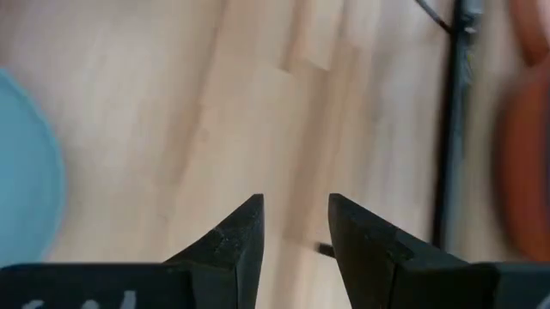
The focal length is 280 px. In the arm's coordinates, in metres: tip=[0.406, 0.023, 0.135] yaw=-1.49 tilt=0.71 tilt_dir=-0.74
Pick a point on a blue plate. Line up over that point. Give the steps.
Blue plate: at (31, 162)
Going straight down, the gripper lands at: (192, 192)
Gap right in the image: about -0.107 m
Gap up in the image: about 0.021 m
Image right, in the arm's axes = (cos(yaw), sin(yaw)) = (cos(-1.49), sin(-1.49)) = (0.081, -0.997)
Image up, in the arm's axes = (-sin(yaw), cos(yaw)) = (0.997, 0.081)
Move = gap right * image right + gap up * image up = -0.107 * (0.081, -0.997) + 0.021 * (0.997, 0.081) = (0.012, 0.108) m
New position = tip + move = (0.406, 0.023) + (0.012, 0.108) = (0.418, 0.131) m
Distance to move = sqrt(0.012^2 + 0.108^2) = 0.109 m
Already lined up (within 0.02 m)? 0.109 >= 0.02, so no
